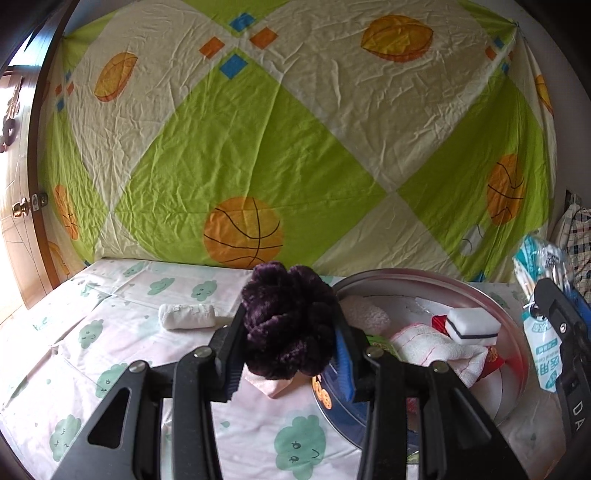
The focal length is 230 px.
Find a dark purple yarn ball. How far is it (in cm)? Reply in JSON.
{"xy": [290, 321], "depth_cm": 9.2}
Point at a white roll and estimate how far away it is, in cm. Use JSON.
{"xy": [187, 316], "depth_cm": 26.9}
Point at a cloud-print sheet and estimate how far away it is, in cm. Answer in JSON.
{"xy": [111, 332], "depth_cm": 24.3}
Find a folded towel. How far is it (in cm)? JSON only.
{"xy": [436, 343], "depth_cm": 17.9}
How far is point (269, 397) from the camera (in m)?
0.192
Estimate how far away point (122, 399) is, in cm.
4.9
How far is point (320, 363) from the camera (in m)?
0.088
